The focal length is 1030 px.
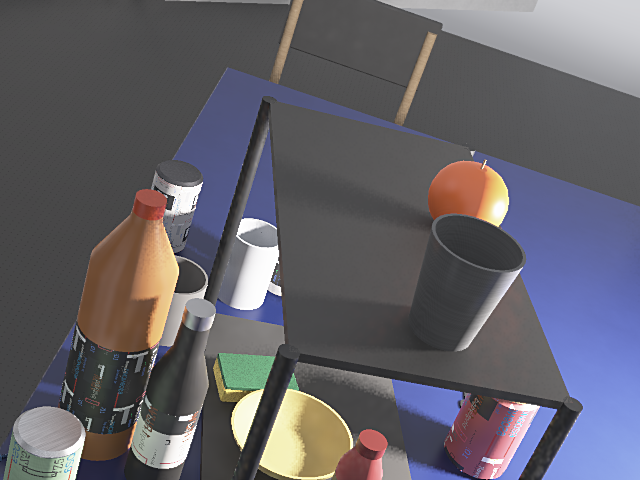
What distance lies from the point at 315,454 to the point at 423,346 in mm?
363

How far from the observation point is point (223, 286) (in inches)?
55.09

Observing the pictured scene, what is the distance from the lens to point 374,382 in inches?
52.95

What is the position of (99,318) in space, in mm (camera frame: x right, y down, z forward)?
(-216, 77, 1009)

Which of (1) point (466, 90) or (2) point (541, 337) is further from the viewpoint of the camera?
(1) point (466, 90)

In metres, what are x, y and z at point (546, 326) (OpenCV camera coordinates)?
(0.352, 0.135, 1.603)

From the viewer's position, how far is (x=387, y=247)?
1.001 meters

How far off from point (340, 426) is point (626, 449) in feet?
1.453

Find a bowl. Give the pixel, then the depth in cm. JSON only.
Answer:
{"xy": [296, 436], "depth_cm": 121.0}

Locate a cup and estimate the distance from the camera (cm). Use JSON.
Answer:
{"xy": [460, 283], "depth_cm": 83.9}

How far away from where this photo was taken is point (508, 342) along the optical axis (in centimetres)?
92.5

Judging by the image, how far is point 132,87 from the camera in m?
3.874

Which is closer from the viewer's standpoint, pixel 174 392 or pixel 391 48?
pixel 174 392

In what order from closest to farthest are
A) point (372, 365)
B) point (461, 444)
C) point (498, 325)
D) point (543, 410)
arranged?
1. point (372, 365)
2. point (498, 325)
3. point (461, 444)
4. point (543, 410)

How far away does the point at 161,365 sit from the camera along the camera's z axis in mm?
1024

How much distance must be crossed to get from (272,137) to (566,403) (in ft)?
1.446

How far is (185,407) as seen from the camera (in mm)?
1027

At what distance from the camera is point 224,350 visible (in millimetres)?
1309

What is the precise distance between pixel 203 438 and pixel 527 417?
0.379 meters
